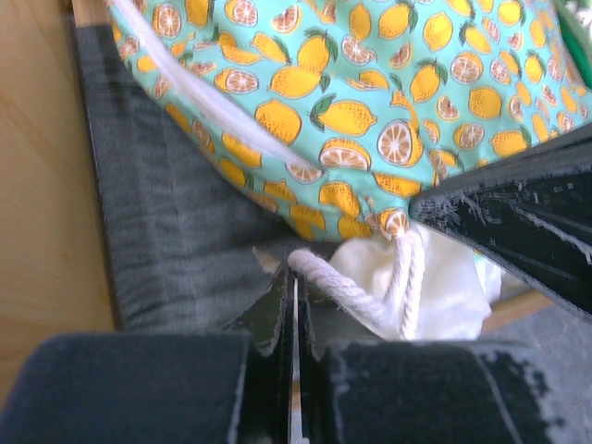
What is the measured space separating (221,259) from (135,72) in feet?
0.449

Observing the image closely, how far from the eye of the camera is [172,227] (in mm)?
266

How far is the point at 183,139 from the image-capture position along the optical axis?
0.949ft

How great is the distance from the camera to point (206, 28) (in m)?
0.213

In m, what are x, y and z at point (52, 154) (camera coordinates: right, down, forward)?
(-0.128, -0.035, 0.184)

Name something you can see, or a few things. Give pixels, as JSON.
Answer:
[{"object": "white cord", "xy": [341, 288]}]

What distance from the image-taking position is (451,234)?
0.495ft

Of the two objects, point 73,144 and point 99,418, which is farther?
point 73,144

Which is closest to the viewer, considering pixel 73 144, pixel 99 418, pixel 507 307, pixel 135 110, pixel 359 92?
pixel 99 418

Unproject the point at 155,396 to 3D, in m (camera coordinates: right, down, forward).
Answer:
(-0.013, 0.015, 0.031)

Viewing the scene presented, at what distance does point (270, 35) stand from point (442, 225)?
151mm

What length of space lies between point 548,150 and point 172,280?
22.8 cm

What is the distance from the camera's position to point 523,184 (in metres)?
0.127

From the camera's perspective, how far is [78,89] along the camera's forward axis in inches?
10.86

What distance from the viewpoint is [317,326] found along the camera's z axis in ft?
0.267

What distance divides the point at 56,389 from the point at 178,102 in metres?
0.181

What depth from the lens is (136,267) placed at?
0.248 m

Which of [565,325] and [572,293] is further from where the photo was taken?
[565,325]
